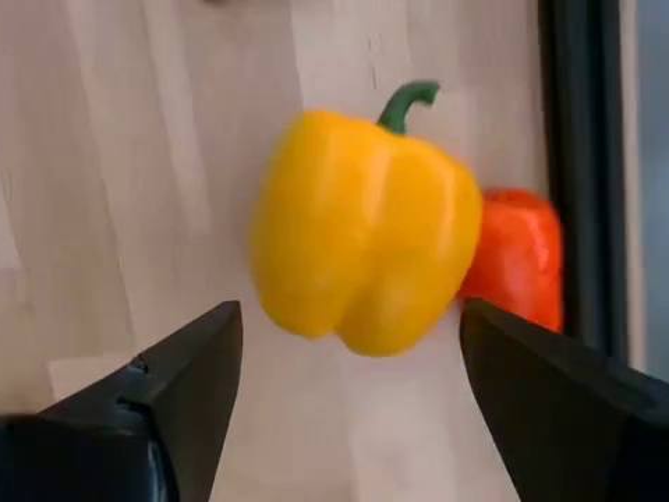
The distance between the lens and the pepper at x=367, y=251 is 13.1 centimeters.
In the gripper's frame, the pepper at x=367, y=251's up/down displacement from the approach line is 1.1 centimeters up.
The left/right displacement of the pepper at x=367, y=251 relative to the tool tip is 0.8 centimeters right.
